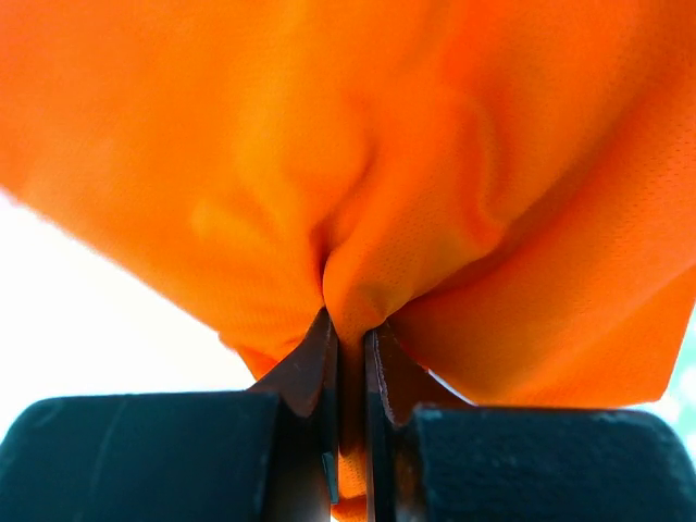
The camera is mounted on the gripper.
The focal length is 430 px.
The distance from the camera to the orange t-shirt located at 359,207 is 0.13 m.
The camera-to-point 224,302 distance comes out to 0.14 m.
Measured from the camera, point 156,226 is 0.14 m away.
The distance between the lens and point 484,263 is 0.13 m.
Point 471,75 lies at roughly 0.11 m from the camera.
